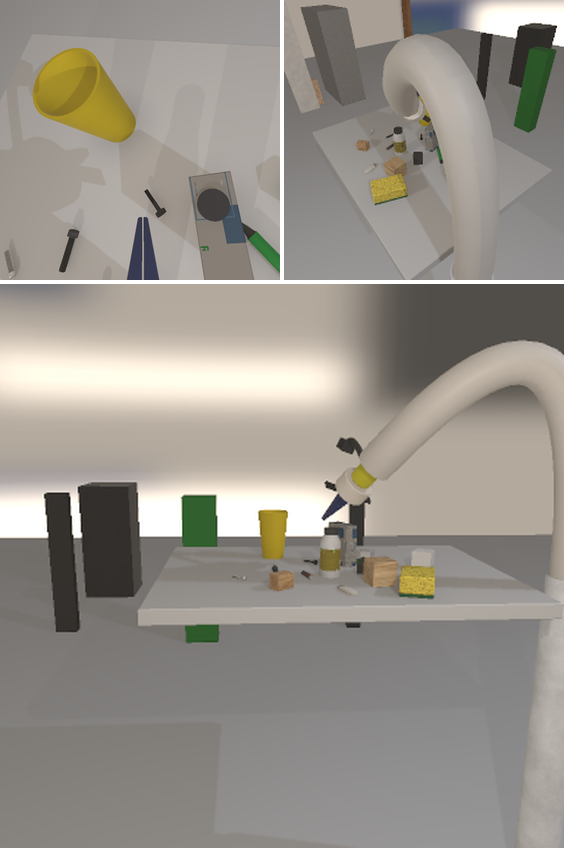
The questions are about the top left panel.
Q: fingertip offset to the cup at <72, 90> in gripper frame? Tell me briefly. Head 7.8 cm left, 5.1 cm up and 14.1 cm forward.
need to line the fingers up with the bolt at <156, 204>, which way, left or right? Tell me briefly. I'm going with right.
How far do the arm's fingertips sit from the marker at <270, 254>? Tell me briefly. roughly 13.3 cm
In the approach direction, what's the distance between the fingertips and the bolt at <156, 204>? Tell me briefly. About 7.7 cm.
